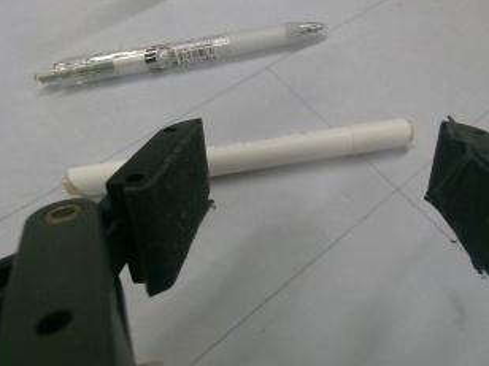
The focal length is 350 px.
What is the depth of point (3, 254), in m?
0.133
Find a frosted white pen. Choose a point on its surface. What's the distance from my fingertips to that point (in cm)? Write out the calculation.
Where the fingertips would meet: at (312, 161), depth: about 10.8 cm
Frosted white pen: at (83, 68), depth: about 16.9 cm
Ahead = object depth - fingertip depth = 16.9 - 10.8 = 6.1 cm
Right of the fingertips: about -11.0 cm
Down from the fingertips: about -4.9 cm
Straight-line distance = sqrt(ahead^2 + right^2 + down^2) = sqrt(6.1^2 + (-11.0)^2 + (-4.9)^2) = 13.5 cm
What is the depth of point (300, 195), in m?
0.147
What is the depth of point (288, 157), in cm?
15.2
